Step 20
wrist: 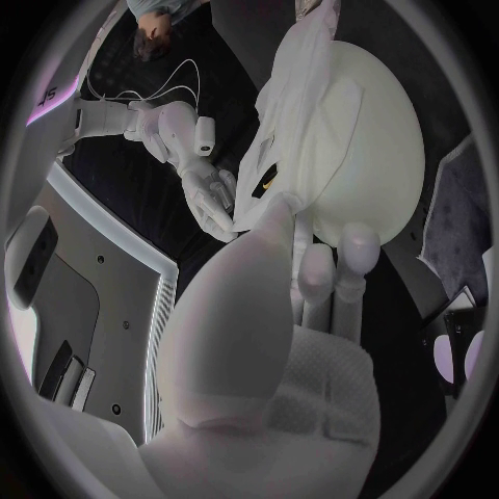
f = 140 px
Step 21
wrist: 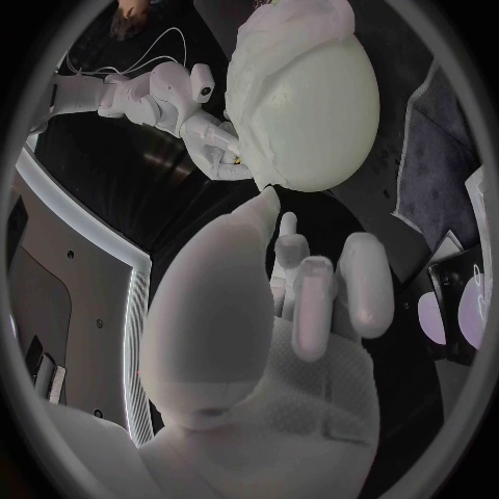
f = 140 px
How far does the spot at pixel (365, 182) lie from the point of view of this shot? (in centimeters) 17.7
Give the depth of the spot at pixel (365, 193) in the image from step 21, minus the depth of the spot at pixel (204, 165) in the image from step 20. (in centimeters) -9.0
